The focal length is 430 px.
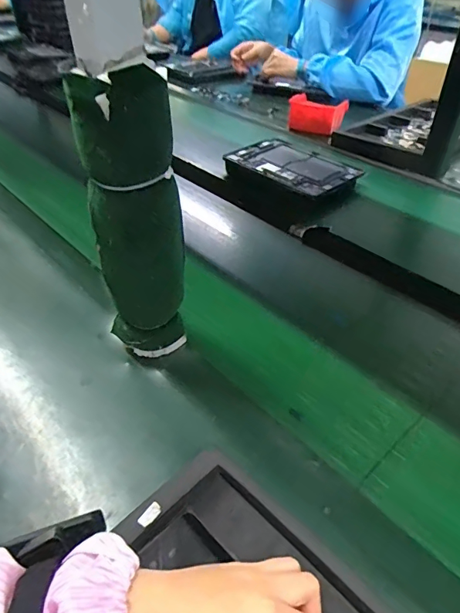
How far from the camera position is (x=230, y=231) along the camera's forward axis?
0.72 metres

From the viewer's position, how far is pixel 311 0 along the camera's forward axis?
1203mm

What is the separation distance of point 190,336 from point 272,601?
28.7 centimetres

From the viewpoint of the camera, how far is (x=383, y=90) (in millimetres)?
1137

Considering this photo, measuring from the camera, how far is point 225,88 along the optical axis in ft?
4.04

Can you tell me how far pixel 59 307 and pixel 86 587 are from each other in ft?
1.33

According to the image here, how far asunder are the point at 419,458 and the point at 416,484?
0.03 m

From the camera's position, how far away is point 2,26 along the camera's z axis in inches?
55.35

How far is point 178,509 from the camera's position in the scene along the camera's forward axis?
35.9 cm

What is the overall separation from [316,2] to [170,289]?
1.15 m

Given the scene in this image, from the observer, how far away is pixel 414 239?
0.82 meters

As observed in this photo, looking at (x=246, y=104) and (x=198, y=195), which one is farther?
(x=246, y=104)

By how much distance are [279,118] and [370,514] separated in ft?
3.09

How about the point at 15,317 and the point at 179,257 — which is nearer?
the point at 179,257

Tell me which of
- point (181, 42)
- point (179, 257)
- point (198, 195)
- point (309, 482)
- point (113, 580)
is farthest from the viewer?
point (181, 42)

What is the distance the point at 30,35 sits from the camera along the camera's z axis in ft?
4.32

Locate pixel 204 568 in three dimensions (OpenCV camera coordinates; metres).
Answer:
(-0.017, 0.178, 0.294)

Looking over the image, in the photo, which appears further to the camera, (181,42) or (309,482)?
(181,42)

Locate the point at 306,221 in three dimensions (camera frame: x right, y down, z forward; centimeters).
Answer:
(13.7, -15.1, 77.4)

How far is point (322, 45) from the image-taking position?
1.26m

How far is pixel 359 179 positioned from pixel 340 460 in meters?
0.56

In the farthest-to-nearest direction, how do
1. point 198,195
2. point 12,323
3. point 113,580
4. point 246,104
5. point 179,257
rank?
point 246,104 > point 198,195 > point 12,323 > point 179,257 > point 113,580

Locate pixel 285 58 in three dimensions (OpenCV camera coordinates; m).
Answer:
(0.153, -0.678, 1.184)
